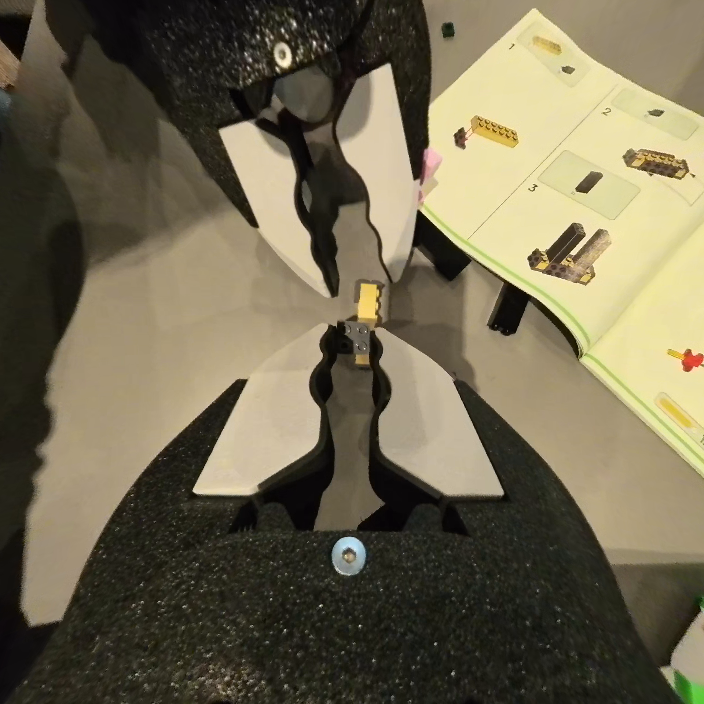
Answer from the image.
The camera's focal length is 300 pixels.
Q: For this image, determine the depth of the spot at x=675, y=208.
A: around 188 millimetres
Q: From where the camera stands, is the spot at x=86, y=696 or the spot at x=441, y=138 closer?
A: the spot at x=86, y=696
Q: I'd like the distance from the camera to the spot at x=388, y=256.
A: around 155 millimetres
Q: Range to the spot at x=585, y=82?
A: around 212 millimetres
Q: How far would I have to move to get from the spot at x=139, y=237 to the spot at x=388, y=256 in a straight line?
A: around 162 millimetres
